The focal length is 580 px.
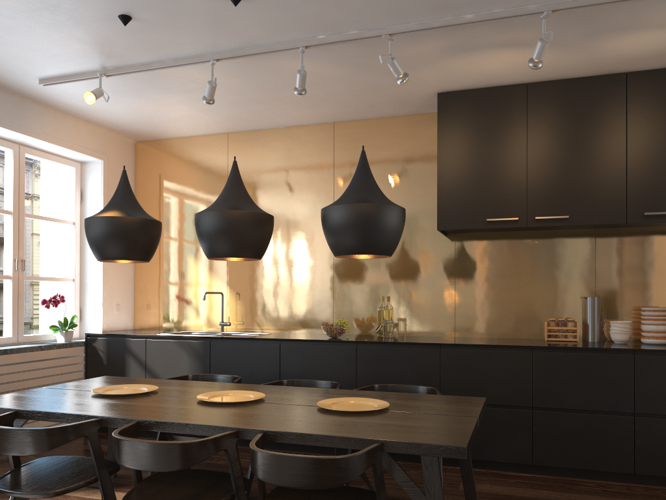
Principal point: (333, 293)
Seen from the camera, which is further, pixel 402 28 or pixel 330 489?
pixel 402 28

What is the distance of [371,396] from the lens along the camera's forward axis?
3.11 metres

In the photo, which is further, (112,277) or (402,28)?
(112,277)

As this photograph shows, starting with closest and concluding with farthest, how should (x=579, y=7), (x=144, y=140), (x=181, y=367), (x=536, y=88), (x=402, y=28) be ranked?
1. (x=579, y=7)
2. (x=402, y=28)
3. (x=536, y=88)
4. (x=181, y=367)
5. (x=144, y=140)

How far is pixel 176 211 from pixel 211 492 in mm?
3813

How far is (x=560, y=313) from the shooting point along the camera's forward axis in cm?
454

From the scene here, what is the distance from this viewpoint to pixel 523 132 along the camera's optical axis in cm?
420

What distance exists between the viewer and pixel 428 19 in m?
3.25

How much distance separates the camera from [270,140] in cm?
536

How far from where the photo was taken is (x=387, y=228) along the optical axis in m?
2.63

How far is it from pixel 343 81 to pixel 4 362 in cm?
330

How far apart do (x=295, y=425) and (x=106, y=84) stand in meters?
3.20

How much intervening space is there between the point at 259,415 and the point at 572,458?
237cm

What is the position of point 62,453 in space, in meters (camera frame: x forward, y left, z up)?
(4.46, 2.10, -1.24)

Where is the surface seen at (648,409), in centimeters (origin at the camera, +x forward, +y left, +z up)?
(372, -204, -75)

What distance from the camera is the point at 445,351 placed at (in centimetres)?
413

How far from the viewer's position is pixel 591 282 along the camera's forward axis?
4.48 meters

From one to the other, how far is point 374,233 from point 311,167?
2780 millimetres

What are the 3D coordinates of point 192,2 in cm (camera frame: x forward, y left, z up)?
(308, 75, 155)

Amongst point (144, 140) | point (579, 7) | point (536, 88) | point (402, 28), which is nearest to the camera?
point (579, 7)

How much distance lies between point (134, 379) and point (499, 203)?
2.84 meters

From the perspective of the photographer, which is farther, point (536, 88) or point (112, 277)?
point (112, 277)

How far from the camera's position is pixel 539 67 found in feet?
10.6
